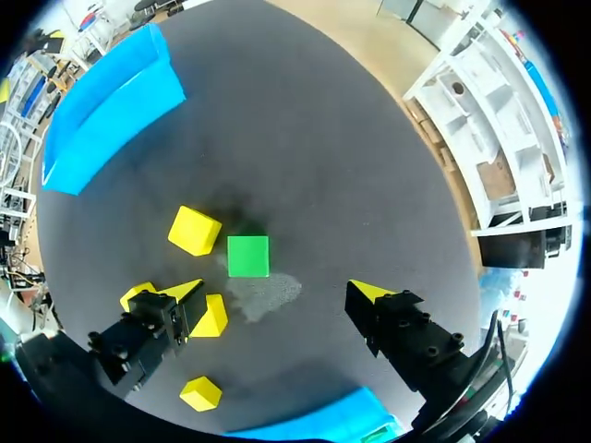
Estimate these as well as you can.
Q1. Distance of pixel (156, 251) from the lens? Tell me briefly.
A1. 158 mm or so.

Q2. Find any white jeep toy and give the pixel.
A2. I can't spot any white jeep toy.

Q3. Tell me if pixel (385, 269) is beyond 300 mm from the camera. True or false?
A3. False.

